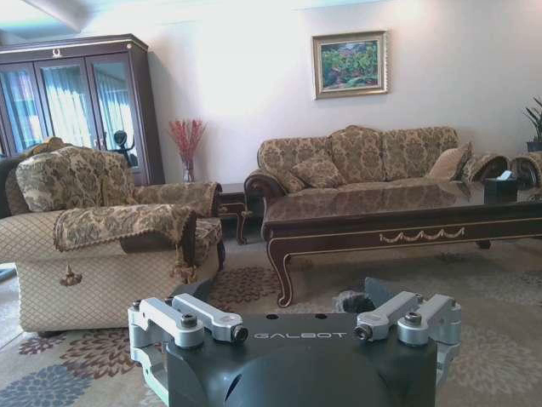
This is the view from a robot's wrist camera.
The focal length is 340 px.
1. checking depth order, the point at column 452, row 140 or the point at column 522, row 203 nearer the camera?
The point at column 522, row 203 is nearer.
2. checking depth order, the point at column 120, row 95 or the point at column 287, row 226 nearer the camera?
The point at column 287, row 226 is nearer.
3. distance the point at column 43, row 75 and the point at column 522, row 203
They're about 4.12 m apart.
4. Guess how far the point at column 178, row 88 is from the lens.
Close to 3.72 m.
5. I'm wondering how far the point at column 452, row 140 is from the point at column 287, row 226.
Around 2.51 m, point to point.
